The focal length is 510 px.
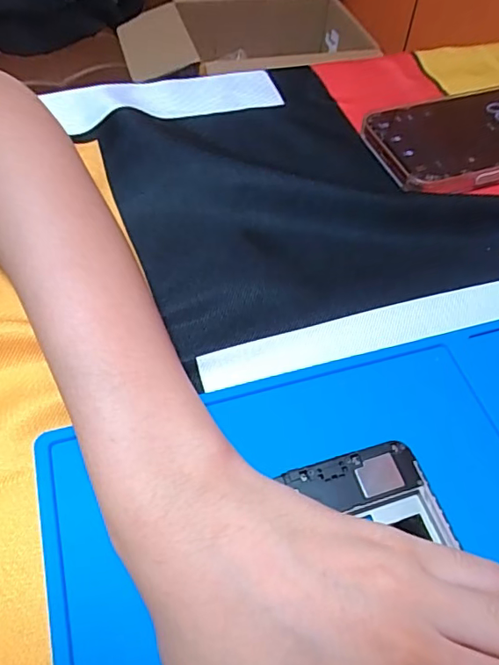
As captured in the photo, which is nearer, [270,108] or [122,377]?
[122,377]

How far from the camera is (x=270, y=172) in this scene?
304mm

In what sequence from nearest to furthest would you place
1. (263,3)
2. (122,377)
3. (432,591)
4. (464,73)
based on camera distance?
(432,591) < (122,377) < (464,73) < (263,3)

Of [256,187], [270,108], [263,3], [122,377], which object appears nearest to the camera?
[122,377]

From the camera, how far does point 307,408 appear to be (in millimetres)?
229

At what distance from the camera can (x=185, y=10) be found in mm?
901

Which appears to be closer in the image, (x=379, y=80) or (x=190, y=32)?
(x=379, y=80)

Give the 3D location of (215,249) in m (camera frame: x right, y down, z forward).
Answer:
(-0.018, -0.043, 0.277)

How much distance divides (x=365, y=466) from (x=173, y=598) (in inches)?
3.46

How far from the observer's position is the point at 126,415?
0.17 meters

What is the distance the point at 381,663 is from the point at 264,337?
145 millimetres

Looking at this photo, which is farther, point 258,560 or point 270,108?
point 270,108

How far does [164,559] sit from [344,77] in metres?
0.37

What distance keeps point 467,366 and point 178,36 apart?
35.55 inches

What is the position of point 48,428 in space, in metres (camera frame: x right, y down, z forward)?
(-0.082, 0.039, 0.212)

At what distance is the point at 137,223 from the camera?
0.29 meters

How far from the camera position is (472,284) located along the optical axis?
27.0 centimetres

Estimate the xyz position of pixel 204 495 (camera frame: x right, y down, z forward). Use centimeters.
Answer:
(-1.4, 5.2, 16.1)

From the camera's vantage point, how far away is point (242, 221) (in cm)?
28.9

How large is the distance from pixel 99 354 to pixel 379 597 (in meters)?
0.12

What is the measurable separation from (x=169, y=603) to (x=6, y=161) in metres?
0.20

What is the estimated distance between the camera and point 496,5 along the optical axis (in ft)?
3.37

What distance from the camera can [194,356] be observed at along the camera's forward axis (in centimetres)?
23.3
